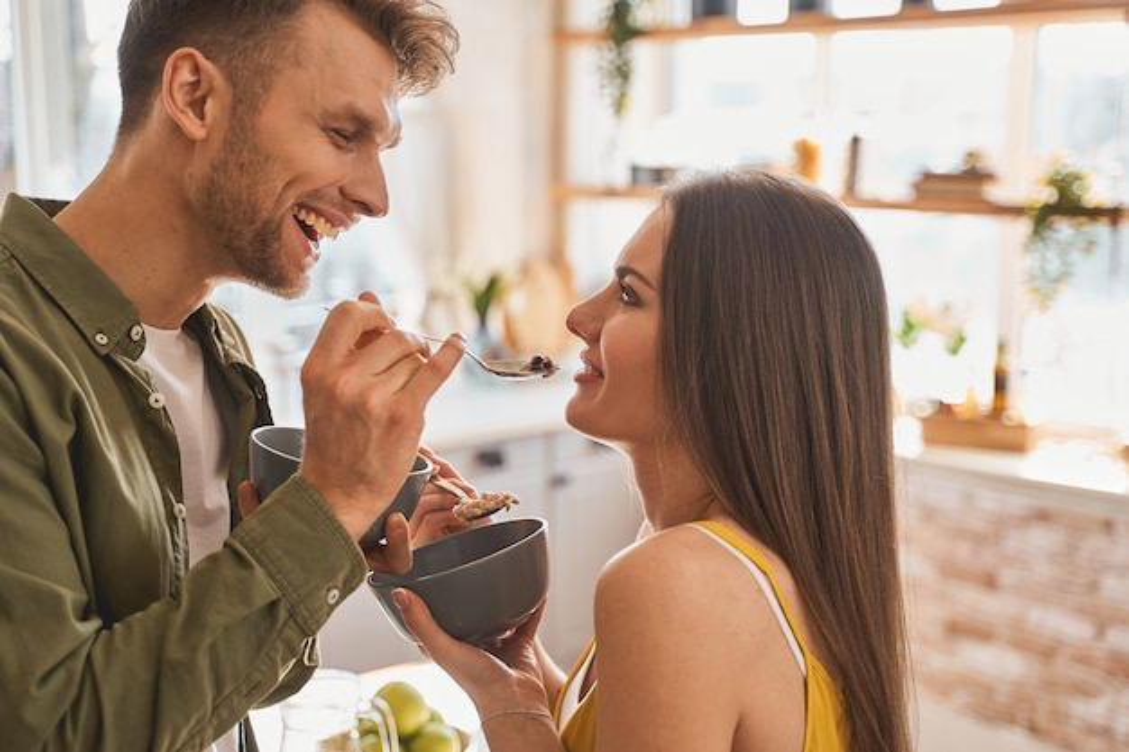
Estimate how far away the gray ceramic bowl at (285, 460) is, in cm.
133.5
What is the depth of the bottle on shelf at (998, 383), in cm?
370.4
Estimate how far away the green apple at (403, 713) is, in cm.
172.8
